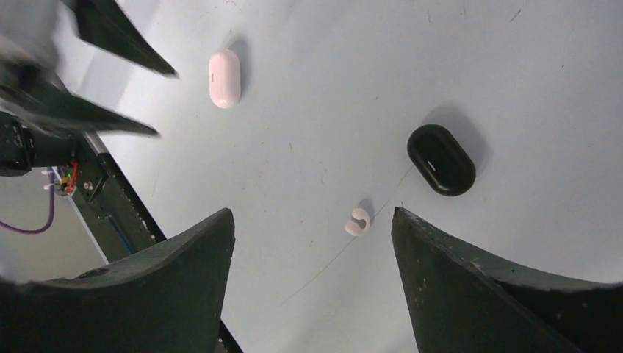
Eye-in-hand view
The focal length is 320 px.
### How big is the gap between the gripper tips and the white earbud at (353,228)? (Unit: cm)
17.5

